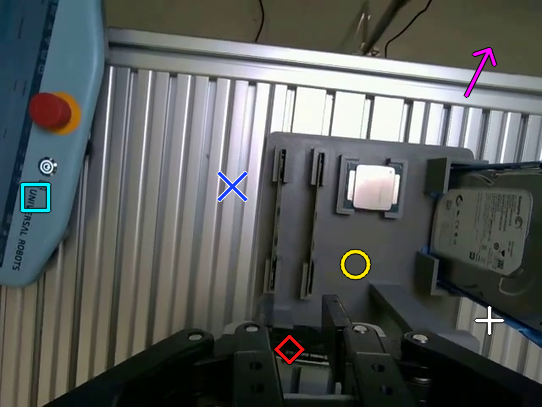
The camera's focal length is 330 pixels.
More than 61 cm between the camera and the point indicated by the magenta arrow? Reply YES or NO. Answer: YES
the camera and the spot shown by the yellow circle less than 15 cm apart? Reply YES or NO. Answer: NO
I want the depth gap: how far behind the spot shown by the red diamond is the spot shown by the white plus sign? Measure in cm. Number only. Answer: 7.8
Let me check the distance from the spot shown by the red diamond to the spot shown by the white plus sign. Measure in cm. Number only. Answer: 23.2
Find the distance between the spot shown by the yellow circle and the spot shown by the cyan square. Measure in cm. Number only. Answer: 31.0
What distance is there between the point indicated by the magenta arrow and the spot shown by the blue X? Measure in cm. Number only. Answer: 132.0
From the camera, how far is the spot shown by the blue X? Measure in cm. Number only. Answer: 34.3
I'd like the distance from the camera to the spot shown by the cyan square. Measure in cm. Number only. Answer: 30.2
